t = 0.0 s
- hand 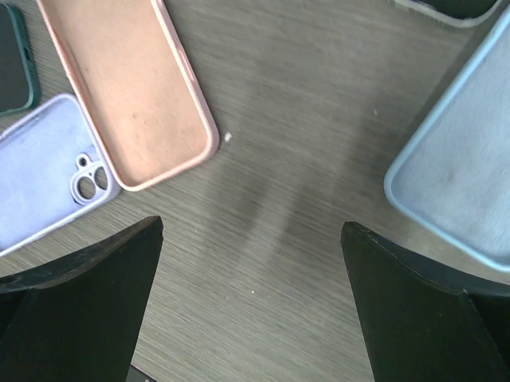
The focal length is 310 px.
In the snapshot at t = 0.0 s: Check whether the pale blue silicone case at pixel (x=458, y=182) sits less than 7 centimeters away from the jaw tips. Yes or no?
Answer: No.
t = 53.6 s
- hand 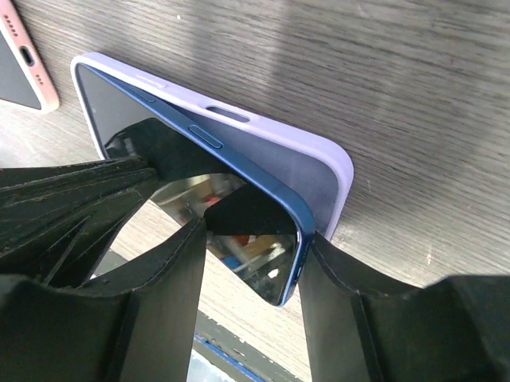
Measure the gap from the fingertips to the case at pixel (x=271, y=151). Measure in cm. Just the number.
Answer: 4.5
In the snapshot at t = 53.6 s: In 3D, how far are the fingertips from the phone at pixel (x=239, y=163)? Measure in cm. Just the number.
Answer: 4.2
